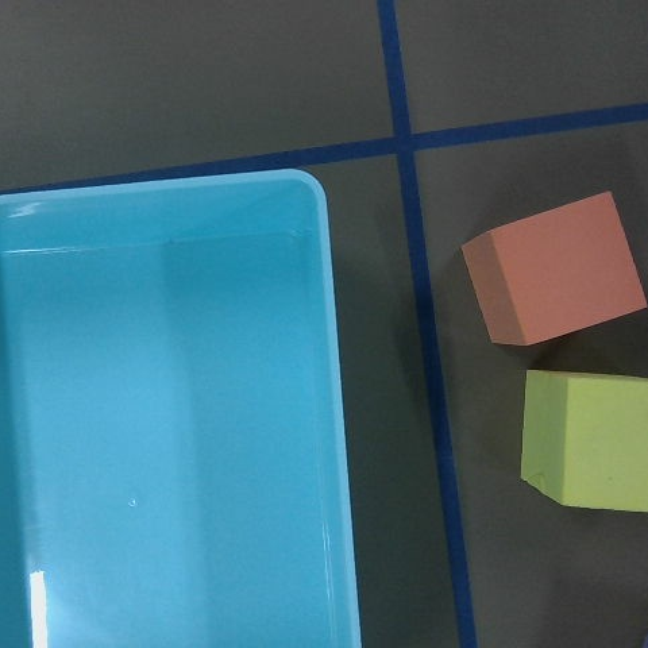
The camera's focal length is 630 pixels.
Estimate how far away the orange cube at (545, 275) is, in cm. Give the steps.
Real span ≈ 7.9 cm
Opposite edges: (477, 298), (628, 248)
Span in the image = √((628 - 477)² + (298 - 248)²) = 159 px
Distance from the camera = focal length × real span / span in the image = 630 × 7.9 / 159 = 31.3 cm
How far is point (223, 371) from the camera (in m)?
0.368
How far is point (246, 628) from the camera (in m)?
0.368
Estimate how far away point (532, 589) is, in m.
0.366
